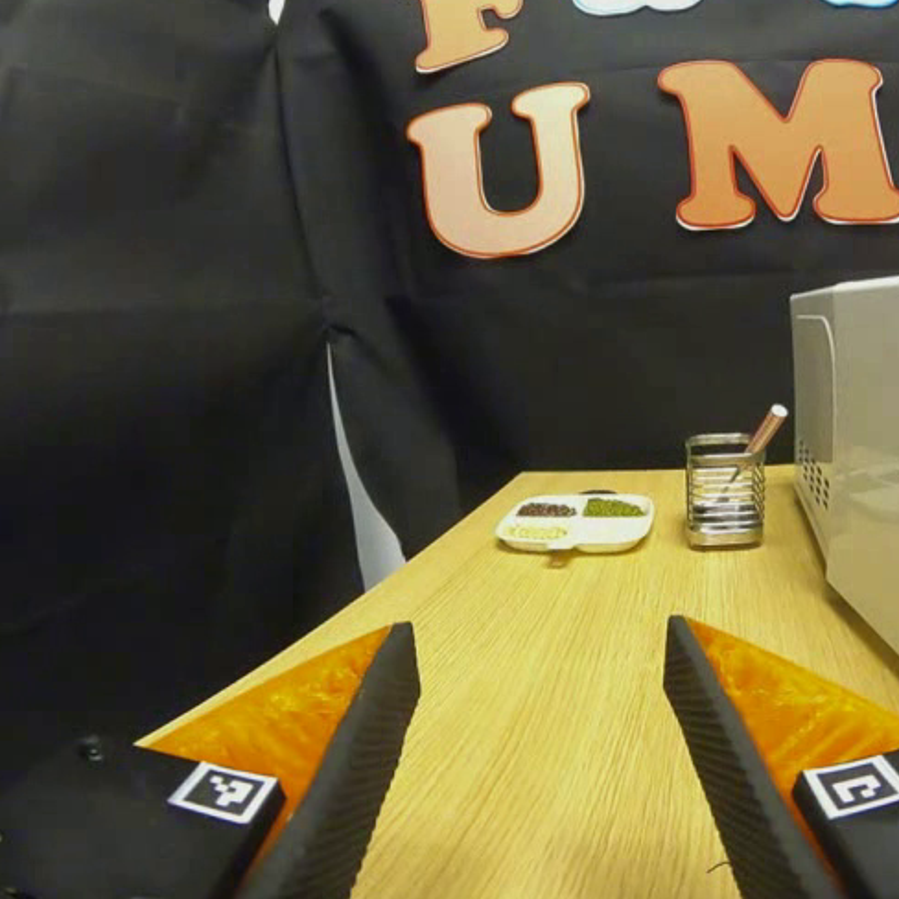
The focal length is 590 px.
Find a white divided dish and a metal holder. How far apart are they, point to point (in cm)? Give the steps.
White divided dish: pixel (577, 522), depth ≈ 63.7 cm
Metal holder: pixel (724, 489), depth ≈ 56.6 cm
Gap across the image ≈ 15.5 cm
Depth gap = 63.7 − 56.6 = 7.1 cm
Total distance = √(gap across the image² + depth gap²) = √(15.5² + 7.1²) = 17.0 cm
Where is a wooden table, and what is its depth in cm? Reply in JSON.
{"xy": [548, 815], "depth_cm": 20.8}
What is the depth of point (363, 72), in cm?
93.9
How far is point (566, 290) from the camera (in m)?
0.900
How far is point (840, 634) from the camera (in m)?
0.346
